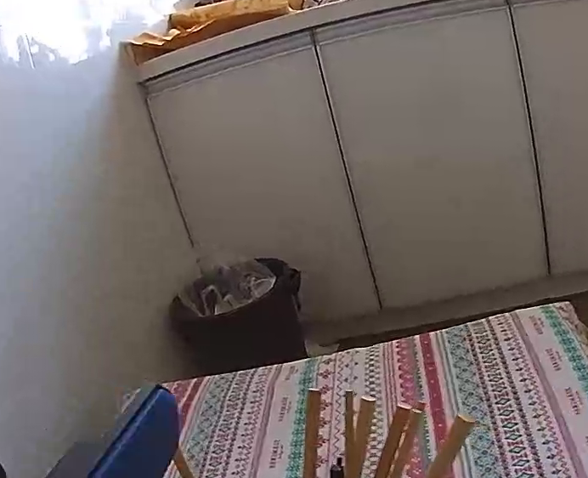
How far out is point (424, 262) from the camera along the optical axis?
1.151 meters

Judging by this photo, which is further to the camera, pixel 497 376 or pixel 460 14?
pixel 460 14

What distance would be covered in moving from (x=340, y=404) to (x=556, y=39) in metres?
0.840

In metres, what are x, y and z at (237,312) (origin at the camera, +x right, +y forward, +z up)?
(-0.109, 0.984, -0.138)

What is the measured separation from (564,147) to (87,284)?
3.200ft

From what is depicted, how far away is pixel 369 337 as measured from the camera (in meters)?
1.236

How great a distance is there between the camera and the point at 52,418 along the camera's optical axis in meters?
0.677

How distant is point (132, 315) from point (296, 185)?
44.7cm

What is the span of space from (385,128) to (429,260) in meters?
0.314

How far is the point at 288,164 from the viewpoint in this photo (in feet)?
3.696

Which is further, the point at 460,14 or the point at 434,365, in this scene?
the point at 460,14

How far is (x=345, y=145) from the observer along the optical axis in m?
1.087

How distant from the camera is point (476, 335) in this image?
604 mm

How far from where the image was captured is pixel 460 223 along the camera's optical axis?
3.617ft

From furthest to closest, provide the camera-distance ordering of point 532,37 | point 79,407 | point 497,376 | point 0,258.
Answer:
1. point 532,37
2. point 79,407
3. point 0,258
4. point 497,376

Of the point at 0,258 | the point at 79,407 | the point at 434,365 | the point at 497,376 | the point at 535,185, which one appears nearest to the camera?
the point at 497,376

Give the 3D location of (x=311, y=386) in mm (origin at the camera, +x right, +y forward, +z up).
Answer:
(18, 615, -177)

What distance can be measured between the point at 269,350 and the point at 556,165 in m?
0.720

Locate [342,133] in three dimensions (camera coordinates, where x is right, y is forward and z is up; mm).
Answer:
(99, 1078, 221)

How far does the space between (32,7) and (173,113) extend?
16.87 inches

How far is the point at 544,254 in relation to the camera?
3.586 feet

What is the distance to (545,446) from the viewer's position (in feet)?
1.359

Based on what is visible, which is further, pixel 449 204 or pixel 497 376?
pixel 449 204
